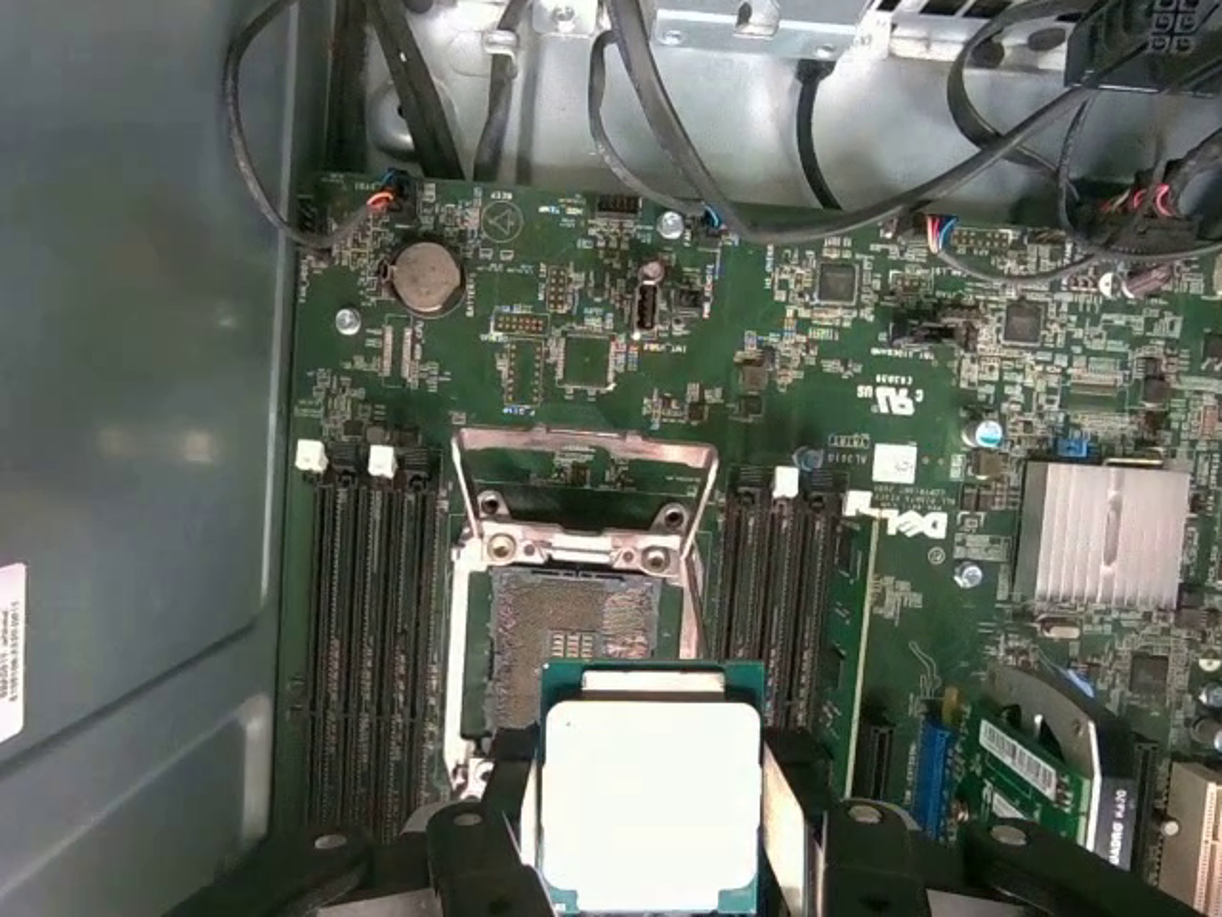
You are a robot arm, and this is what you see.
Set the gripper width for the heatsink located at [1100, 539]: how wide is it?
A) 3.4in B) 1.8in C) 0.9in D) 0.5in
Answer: B)
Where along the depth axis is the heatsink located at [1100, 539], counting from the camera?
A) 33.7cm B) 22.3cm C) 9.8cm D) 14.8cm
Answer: B)
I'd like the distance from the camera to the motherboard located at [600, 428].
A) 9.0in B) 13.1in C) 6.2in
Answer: A)
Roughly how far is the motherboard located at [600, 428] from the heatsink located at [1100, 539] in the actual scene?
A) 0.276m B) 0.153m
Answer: B)
